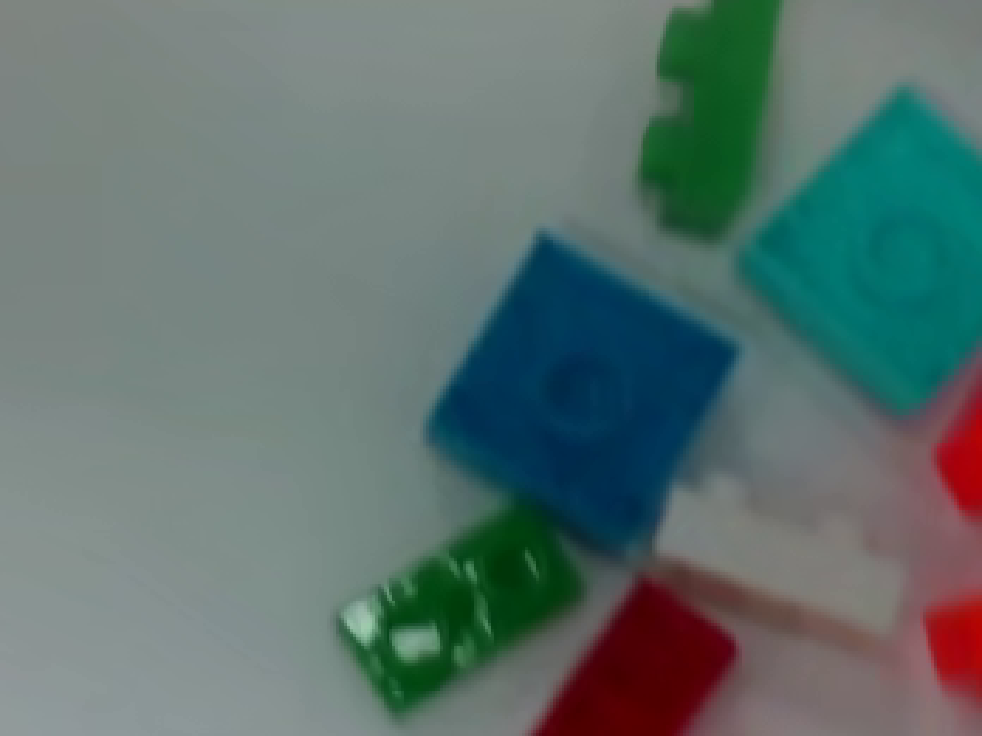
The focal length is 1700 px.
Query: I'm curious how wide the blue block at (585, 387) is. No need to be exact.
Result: About 32 millimeters
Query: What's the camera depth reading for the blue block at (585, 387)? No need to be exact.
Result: About 230 millimeters
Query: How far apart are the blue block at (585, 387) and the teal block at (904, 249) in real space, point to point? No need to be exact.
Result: About 48 millimeters
